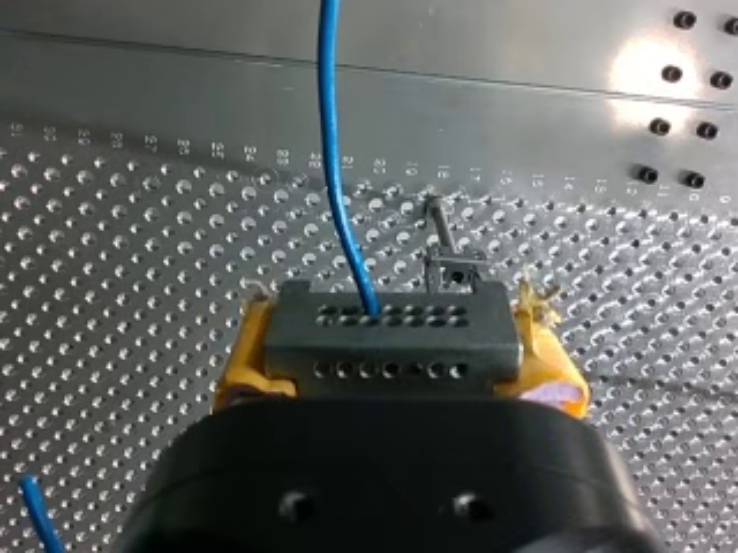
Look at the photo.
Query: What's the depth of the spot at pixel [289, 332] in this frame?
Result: 119 mm.
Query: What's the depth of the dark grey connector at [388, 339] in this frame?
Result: 117 mm.
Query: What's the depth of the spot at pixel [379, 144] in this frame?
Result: 425 mm.
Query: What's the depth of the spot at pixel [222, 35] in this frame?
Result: 404 mm.
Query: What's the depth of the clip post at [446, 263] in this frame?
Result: 325 mm.
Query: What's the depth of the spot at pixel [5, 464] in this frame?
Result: 512 mm.
